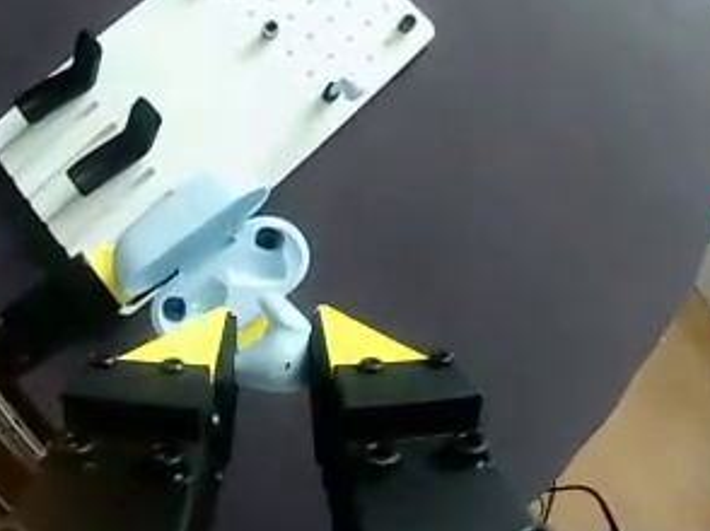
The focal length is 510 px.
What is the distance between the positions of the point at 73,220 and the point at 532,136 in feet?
1.096

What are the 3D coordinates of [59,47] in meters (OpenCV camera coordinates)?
(-0.205, -0.143, 0.286)

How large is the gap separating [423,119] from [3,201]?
0.977ft

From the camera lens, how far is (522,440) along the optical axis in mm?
374

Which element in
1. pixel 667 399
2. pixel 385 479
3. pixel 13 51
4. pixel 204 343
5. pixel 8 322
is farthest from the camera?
pixel 667 399

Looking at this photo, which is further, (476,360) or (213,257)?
(476,360)

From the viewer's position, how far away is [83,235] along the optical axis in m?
0.290

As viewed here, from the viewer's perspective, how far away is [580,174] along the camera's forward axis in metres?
0.383

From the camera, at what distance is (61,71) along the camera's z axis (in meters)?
0.266

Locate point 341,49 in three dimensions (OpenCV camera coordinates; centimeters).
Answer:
(-0.7, -14.8, 32.9)

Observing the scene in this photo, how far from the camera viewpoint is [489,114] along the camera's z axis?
14.25 inches

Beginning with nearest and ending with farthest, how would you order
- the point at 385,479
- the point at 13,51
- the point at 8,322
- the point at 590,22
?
the point at 385,479 < the point at 8,322 < the point at 13,51 < the point at 590,22

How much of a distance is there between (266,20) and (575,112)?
0.259 meters

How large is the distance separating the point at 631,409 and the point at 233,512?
1.225m

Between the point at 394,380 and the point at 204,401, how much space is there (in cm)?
3.2

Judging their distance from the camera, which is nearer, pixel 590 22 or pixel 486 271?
pixel 486 271

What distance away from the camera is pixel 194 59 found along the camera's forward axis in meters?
0.304

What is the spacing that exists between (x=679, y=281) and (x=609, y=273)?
99 millimetres

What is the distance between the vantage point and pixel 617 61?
39.7cm

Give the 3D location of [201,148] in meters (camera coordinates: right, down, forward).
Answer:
(-0.097, -0.073, 0.307)

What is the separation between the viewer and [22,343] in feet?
0.430

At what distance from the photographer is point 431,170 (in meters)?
0.351

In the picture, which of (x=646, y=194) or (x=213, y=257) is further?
(x=646, y=194)
